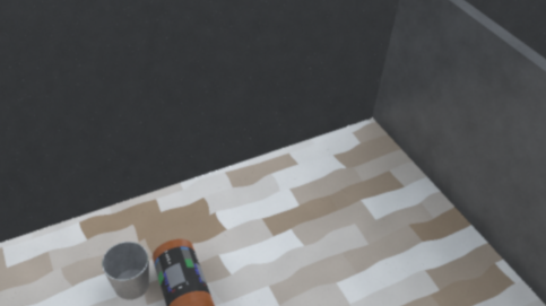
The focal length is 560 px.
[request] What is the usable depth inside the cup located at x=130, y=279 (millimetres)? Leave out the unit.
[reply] 66
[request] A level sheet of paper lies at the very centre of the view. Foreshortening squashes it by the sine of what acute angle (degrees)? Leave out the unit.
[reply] 46
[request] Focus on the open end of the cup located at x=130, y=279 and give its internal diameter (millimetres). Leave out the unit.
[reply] 67
